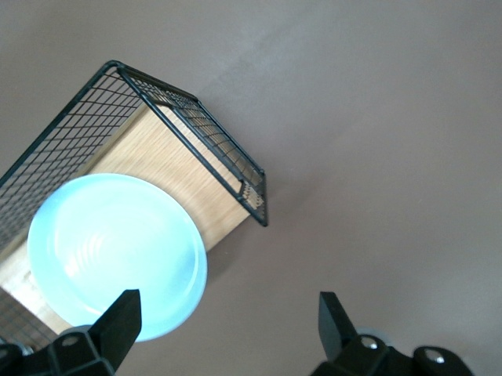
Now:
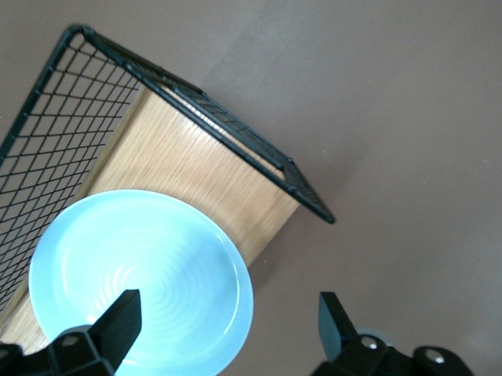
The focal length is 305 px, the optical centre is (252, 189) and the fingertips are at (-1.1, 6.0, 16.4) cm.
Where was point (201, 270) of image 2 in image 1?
[169, 249]
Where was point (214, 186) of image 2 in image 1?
[191, 183]
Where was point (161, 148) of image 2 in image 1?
[155, 147]
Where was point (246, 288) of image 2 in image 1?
[202, 268]
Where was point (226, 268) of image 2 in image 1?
[189, 249]
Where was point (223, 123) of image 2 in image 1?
[205, 138]
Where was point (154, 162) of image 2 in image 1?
[147, 156]
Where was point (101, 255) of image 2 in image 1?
[90, 223]
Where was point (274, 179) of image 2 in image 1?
[230, 191]
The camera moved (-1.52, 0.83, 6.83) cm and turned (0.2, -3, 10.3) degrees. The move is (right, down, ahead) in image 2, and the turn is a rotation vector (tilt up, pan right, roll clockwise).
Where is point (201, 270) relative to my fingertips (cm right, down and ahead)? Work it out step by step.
In image 1: (169, 249)
Lens distortion: small
Without the rotation = (169, 249) rotated by (-0.2, 3, -10.3) degrees = (198, 262)
Disparity in y = 262 - 270 = -8 px, too small to triangulate
Depth by eye ≈ 25.3 cm
Right of the camera = (x - centre x) · depth / focal length = (201 - 252) · 25.3 / 305 = -4.2 cm
Down from the camera = (y - centre y) · depth / focal length = (270 - 189) · 25.3 / 305 = 6.7 cm
From the fingertips = (right, down, depth) - fingertips = (-4.2, 6.7, 25.3) - (-1.1, 6.0, 16.4) = (-3.1, 0.7, 8.9) cm
Between the fingers? no
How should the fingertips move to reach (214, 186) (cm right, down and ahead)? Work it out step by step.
In image 1: (191, 183)
Lens distortion: small
Without the rotation = (191, 183) rotated by (-0.2, 3, -10.3) degrees = (207, 194)
Disparity in y = 194 - 186 = 8 px, too small to triangulate
Depth by eye ≈ 24.5 cm
Right of the camera = (x - centre x) · depth / focal length = (214 - 252) · 24.5 / 305 = -3.1 cm
Down from the camera = (y - centre y) · depth / focal length = (186 - 189) · 24.5 / 305 = -0.2 cm
From the fingertips = (right, down, depth) - fingertips = (-3.1, -0.2, 24.5) - (-1.1, 6.0, 16.4) = (-2.0, -6.2, 8.1) cm
Between the fingers? no
